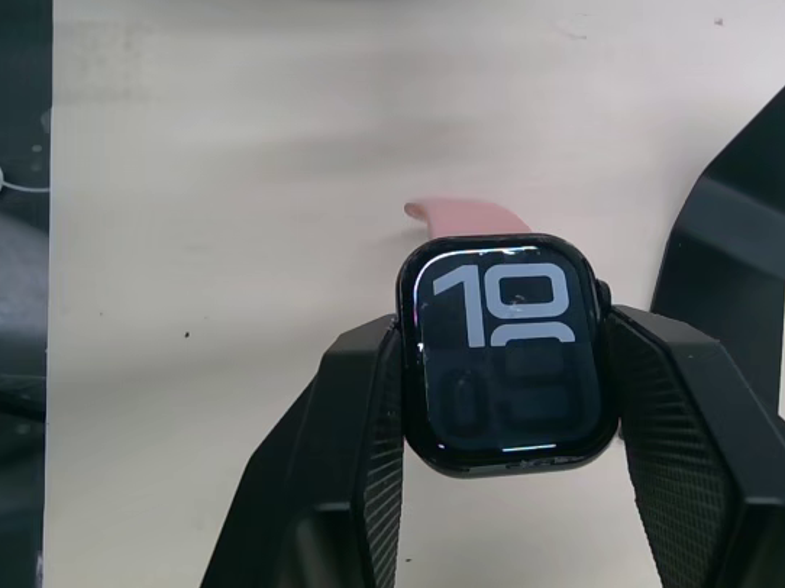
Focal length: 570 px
Q: Is the watch more than 7 cm in width?
A: no
